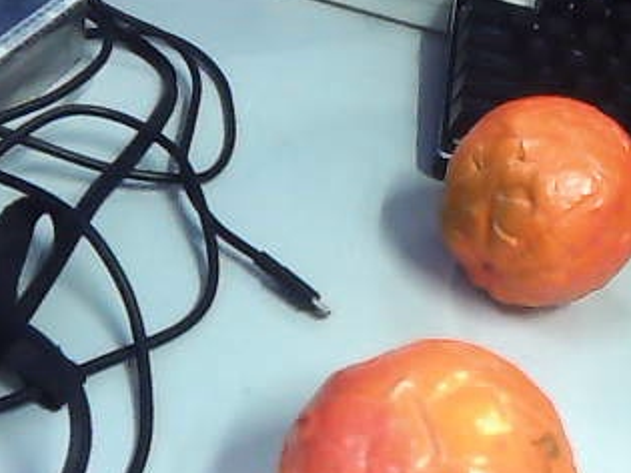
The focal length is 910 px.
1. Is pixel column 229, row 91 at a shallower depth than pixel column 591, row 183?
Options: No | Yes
No
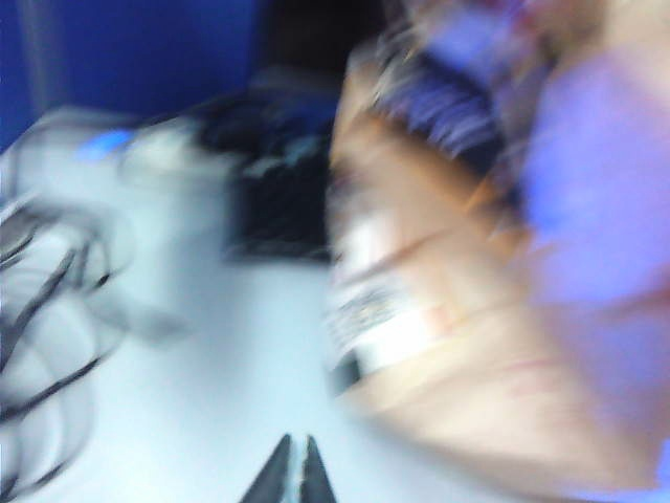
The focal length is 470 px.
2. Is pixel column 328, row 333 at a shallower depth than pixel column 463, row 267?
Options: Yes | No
No
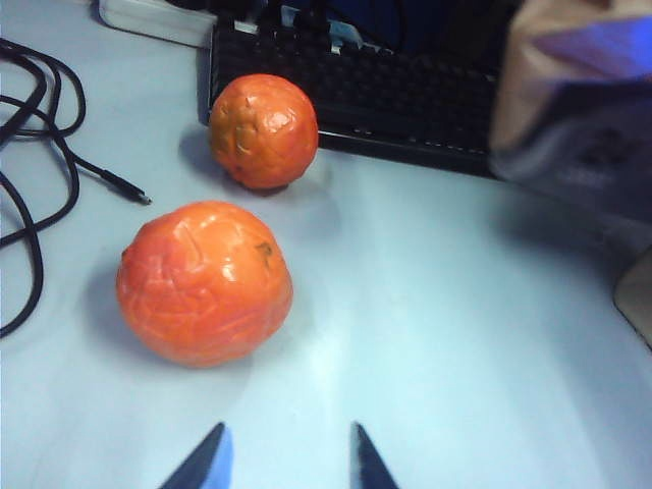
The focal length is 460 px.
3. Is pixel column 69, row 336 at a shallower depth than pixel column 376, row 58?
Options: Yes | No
Yes
